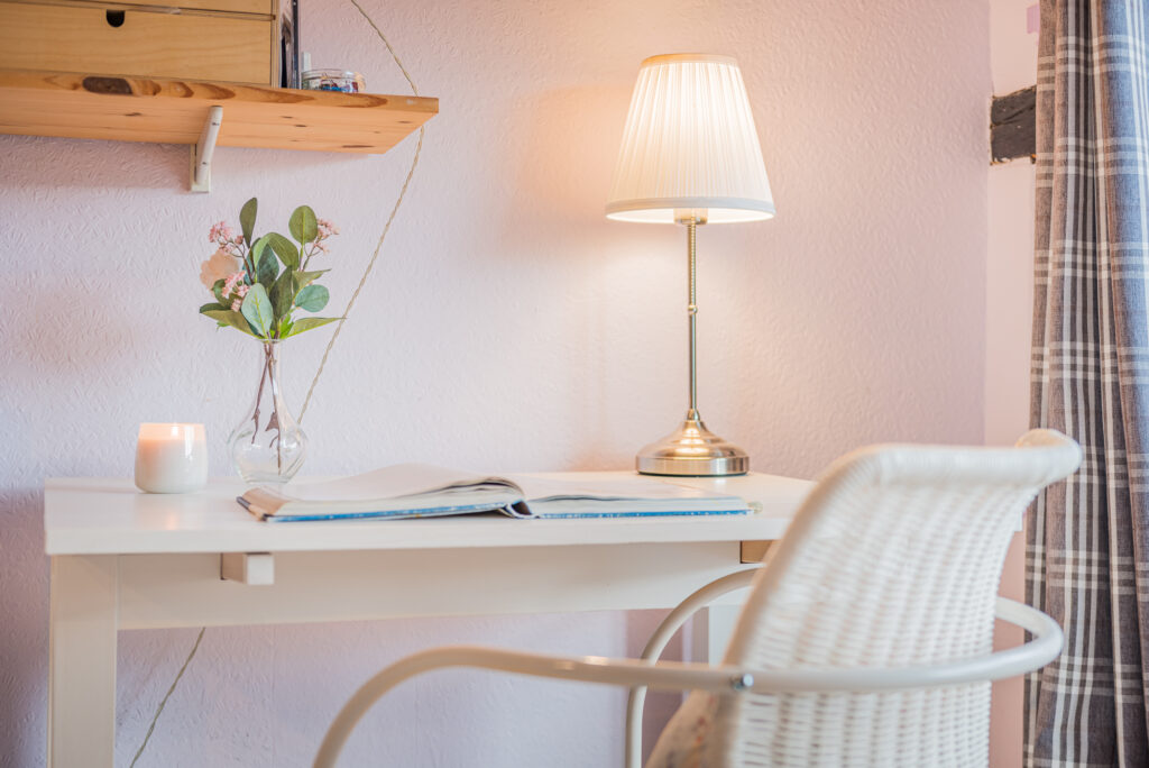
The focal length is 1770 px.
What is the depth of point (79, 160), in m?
1.780
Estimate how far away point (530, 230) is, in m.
1.937
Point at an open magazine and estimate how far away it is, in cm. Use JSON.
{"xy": [480, 495], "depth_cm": 145.0}
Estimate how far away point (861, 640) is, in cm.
115.0
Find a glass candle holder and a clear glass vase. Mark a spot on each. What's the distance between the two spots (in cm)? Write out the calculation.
Glass candle holder: pixel (172, 458), depth ≈ 159.2 cm
Clear glass vase: pixel (268, 429), depth ≈ 166.1 cm
Difference in the image plane ≈ 7.9 cm
Depth difference = 166.1 − 159.2 = 6.9 cm
Total distance = √(difference in the image plane² + depth difference²) = √(7.9² + 6.9²) = 10.5 cm
